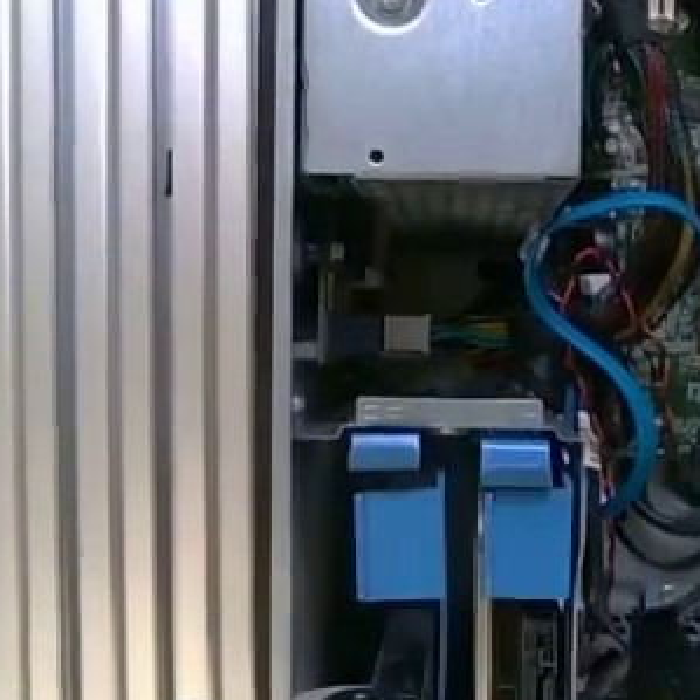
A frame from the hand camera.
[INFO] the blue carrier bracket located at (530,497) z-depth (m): 0.219
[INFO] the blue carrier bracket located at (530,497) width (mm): 21
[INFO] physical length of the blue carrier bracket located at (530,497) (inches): 1.5
